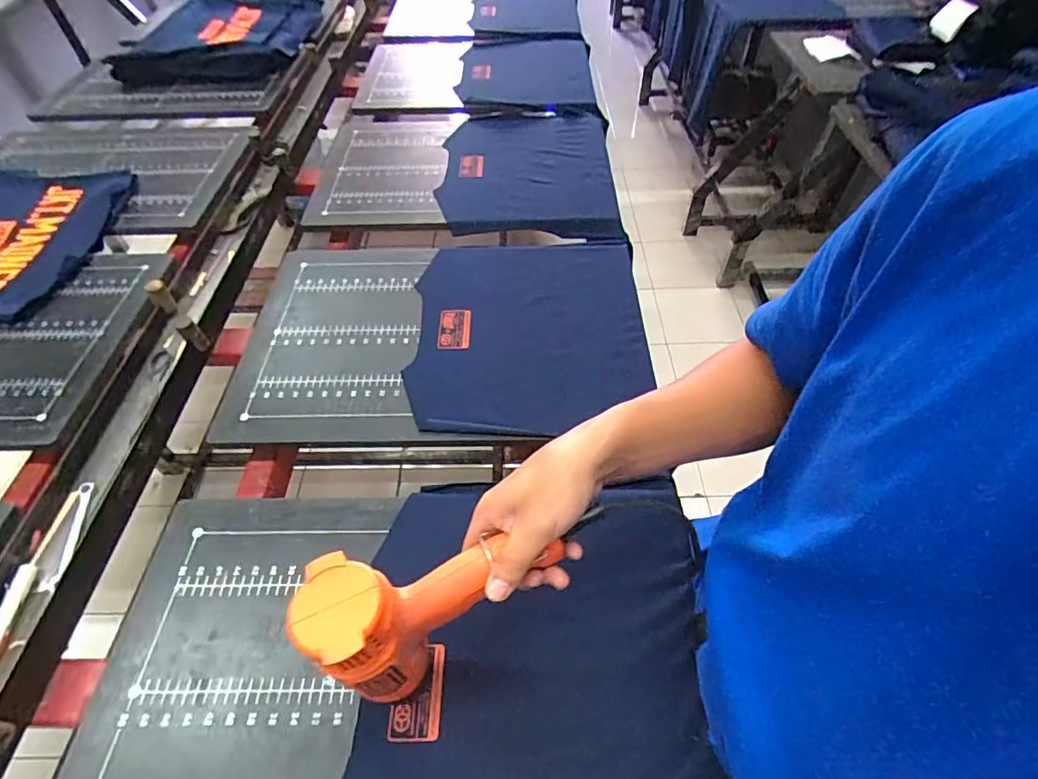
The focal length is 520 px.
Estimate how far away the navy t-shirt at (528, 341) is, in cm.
80.4
